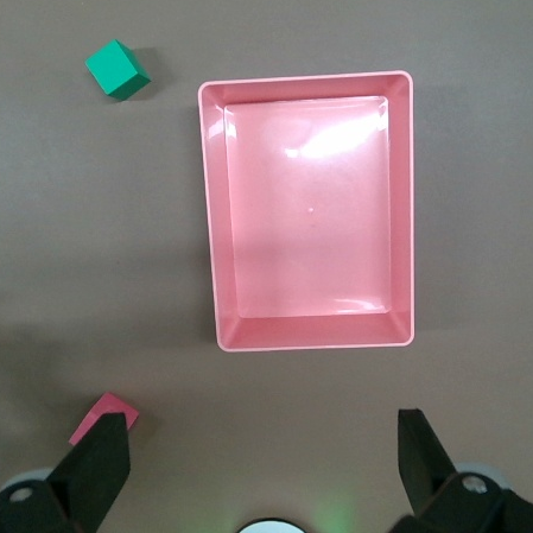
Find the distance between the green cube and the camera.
About 563 millimeters.

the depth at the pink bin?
About 520 millimeters.

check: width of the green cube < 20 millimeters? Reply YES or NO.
NO.

